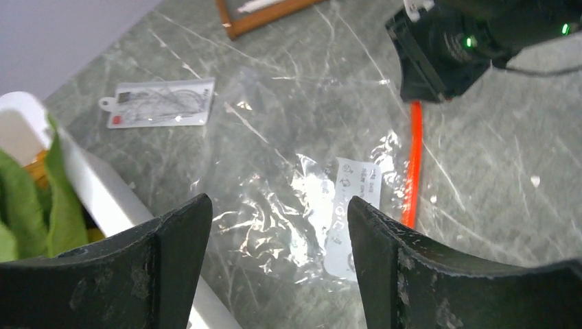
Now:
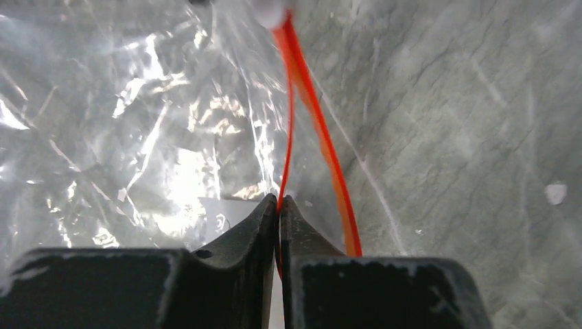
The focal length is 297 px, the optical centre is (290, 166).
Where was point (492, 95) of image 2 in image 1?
[498, 138]
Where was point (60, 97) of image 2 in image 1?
[283, 129]
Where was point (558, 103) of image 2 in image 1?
[529, 142]
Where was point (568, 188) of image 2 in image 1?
[540, 179]
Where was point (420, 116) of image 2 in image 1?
[466, 146]
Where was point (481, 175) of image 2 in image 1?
[498, 172]
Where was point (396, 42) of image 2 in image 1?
[452, 115]
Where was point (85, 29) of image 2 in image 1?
[300, 102]
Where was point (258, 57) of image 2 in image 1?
[387, 118]
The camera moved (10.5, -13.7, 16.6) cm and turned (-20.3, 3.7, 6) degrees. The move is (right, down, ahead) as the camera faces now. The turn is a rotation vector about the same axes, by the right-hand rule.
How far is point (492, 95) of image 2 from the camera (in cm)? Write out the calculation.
Same point in image 1: (498, 138)
Lens distortion: small
Without the rotation = (498, 138) rotated by (20.3, -3.7, -6) degrees = (482, 4)
Parallax in y = 4 - 95 = -91 px
Pixels from centre = 4 - 166 = -162 px
Depth = (focal length · move down - pixels from centre · move ahead) / parallax = (297 · (-13.7) - (-162) · 16.6) / (-91) = (-4068.9 - (-2689.2)) / (-91) = -1379.7 / (-91) = 15.2 cm
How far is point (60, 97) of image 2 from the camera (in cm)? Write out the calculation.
Same point in image 1: (283, 129)
Lens distortion: small
Without the rotation = (283, 129) rotated by (20.3, -3.7, -6) degrees = (251, 14)
Parallax in x = 251 - 60 = 191 px
Pixels from centre = 251 - 290 = -39 px
Depth = (focal length · move right - pixels from centre · move ahead) / parallax = (297 · 10.5 - (-39) · 16.6) / 191 = (3118.5 - (-647.4)) / 191 = 3765.9 / 191 = 19.7 cm
